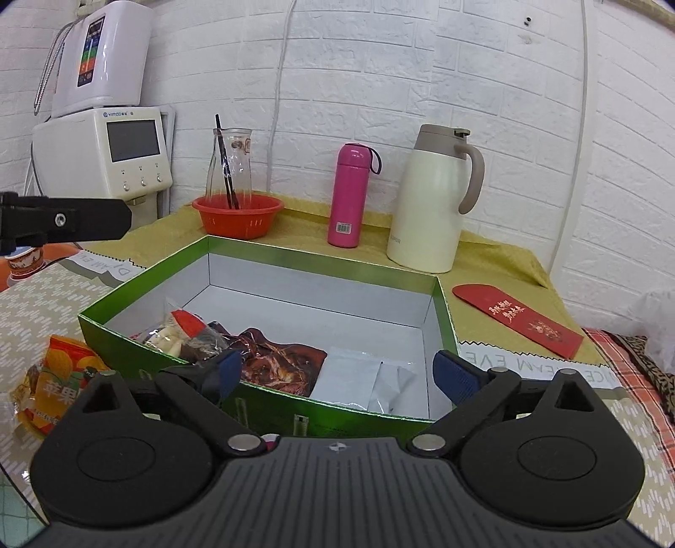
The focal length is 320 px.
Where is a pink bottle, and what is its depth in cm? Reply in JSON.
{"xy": [349, 194], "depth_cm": 57.3}
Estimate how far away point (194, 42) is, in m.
0.578
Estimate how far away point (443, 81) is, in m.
0.519
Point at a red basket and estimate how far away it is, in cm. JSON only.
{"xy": [238, 214], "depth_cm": 52.1}
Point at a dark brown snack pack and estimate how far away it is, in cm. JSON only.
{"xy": [282, 364], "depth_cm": 25.3}
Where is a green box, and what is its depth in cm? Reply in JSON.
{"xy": [270, 256], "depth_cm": 35.4}
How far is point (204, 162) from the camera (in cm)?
69.4
